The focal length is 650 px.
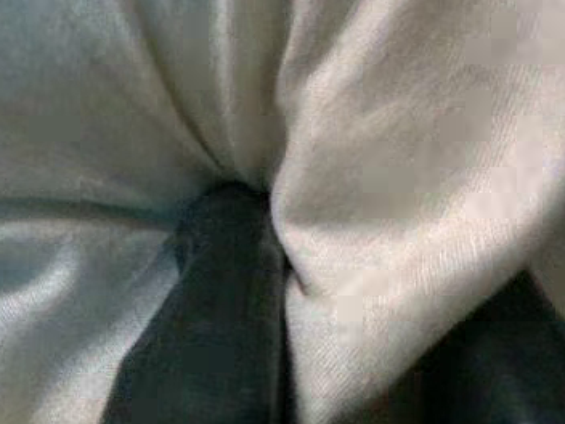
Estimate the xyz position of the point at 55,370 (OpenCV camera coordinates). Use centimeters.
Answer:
(-3.2, 2.2, 9.2)

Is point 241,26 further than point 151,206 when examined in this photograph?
No

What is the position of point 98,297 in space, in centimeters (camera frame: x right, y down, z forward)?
(-2.5, 1.2, 9.0)

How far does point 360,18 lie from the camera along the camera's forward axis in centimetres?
6.4

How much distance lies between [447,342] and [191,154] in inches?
1.55

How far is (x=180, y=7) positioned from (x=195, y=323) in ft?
0.108

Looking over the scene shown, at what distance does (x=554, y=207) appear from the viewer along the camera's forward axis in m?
0.059

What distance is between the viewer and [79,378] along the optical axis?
0.093 meters

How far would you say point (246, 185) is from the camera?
8.7 cm

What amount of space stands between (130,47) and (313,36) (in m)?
0.021

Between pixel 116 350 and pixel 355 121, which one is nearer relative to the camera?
pixel 355 121

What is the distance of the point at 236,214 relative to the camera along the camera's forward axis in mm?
83

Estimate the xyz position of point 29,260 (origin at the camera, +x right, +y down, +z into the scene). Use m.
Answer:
(-0.033, 0.006, 0.086)

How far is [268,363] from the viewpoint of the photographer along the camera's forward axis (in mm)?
61

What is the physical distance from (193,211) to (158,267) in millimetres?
10

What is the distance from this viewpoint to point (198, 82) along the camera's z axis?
75mm

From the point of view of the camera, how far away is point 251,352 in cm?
6.1

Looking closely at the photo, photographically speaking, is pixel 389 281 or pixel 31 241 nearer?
pixel 389 281

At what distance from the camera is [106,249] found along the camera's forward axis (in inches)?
3.49

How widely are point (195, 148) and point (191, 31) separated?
0.017 meters
